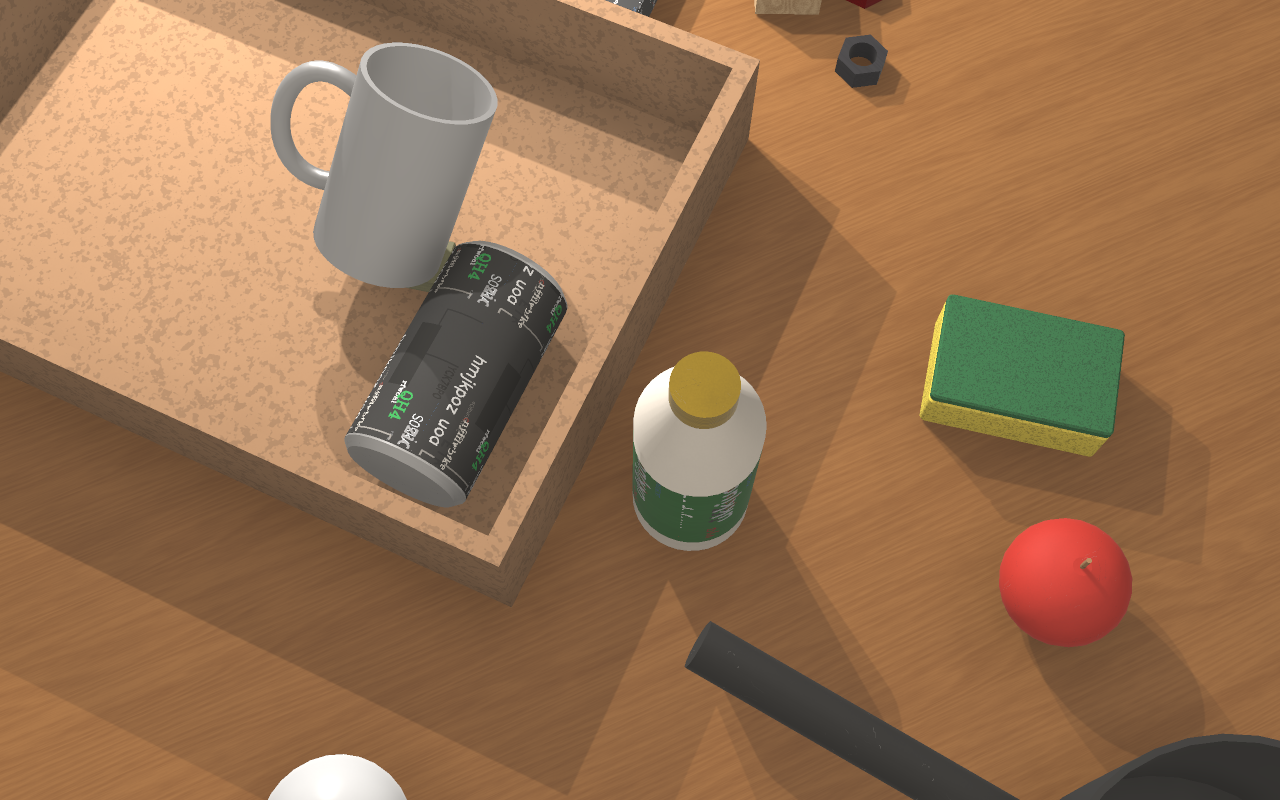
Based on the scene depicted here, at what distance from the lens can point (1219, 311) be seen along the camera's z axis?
75.7cm

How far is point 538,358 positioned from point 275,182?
198 millimetres

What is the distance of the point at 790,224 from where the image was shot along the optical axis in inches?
30.53

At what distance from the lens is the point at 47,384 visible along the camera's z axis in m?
0.712

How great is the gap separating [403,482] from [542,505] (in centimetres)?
7.5

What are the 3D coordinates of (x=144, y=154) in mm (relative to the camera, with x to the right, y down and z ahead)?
(-279, -138, 785)

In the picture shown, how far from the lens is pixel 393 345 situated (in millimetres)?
742

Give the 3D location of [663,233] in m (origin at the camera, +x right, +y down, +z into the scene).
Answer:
(0.012, -0.082, 0.687)

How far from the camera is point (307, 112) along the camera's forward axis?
0.797 metres

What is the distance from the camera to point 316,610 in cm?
69.1

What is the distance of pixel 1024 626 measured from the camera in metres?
0.662

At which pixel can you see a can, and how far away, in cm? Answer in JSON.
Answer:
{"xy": [457, 373], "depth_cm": 66.6}

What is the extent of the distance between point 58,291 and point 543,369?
266 mm

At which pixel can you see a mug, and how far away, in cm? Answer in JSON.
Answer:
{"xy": [391, 158], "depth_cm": 65.8}

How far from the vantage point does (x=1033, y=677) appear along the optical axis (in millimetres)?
681

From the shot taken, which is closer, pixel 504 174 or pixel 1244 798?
pixel 1244 798

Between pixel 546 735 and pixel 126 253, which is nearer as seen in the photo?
pixel 546 735

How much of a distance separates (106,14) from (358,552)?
369 millimetres

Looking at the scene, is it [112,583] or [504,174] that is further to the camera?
[504,174]
